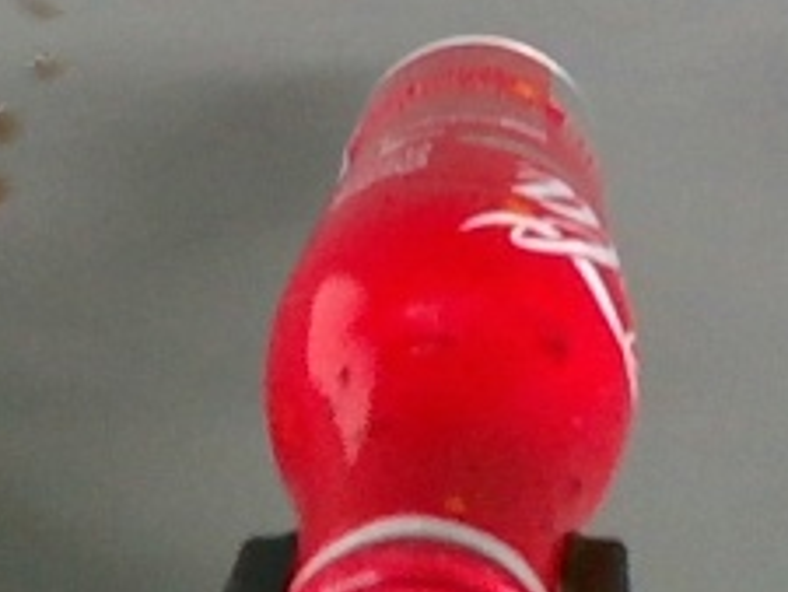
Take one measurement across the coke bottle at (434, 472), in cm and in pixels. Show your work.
Real size ~ 4.2 cm
Edges: (279, 467), (615, 478)
Apparent size = sqrt((615 - 279)**2 + (478 - 467)**2) = 336 px
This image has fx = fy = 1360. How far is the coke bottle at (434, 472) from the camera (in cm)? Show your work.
Depth = focal length * real size / apparent size = 1360 * 4.2 / 336 = 17.0 cm
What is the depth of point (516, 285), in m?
0.169
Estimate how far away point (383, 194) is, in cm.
19.1
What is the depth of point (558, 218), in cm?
18.9
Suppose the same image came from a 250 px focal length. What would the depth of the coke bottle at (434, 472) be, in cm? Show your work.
Depth = focal length * real size / apparent size = 250 * 4.2 / 336 = 3.1 cm
